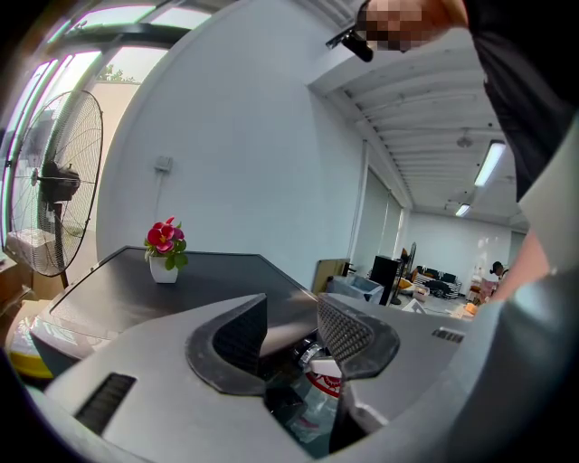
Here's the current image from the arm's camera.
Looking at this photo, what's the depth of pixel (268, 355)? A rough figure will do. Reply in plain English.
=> From where the picture was taken, pixel (268, 355) is about 15cm away.
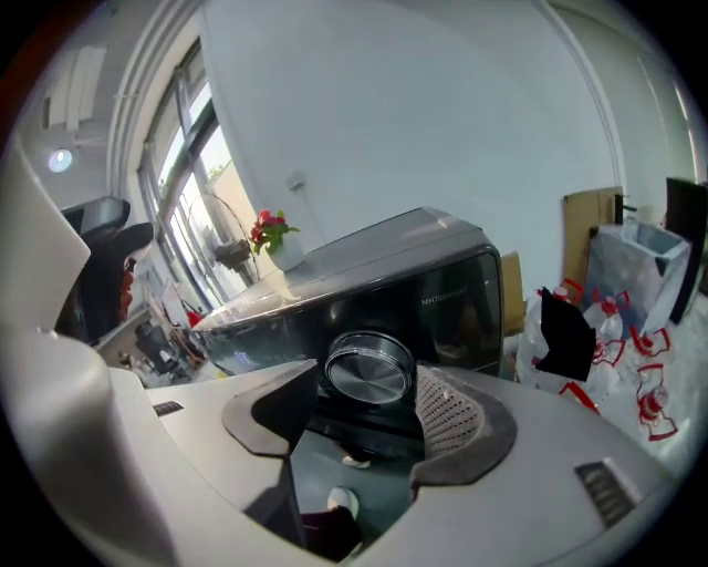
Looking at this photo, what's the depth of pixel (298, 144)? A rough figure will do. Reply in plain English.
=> From where the picture was taken, pixel (298, 144) is about 71cm away.
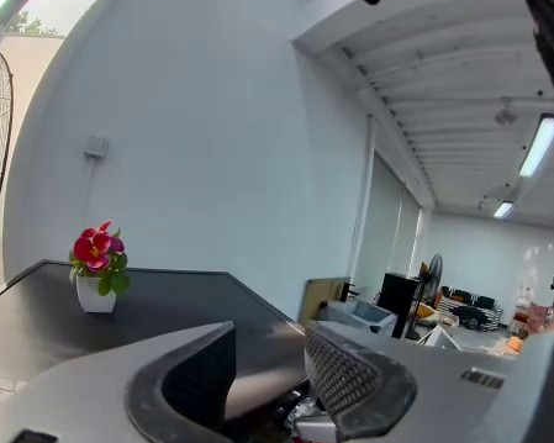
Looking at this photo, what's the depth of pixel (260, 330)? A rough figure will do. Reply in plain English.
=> From where the picture was taken, pixel (260, 330) is about 31cm away.
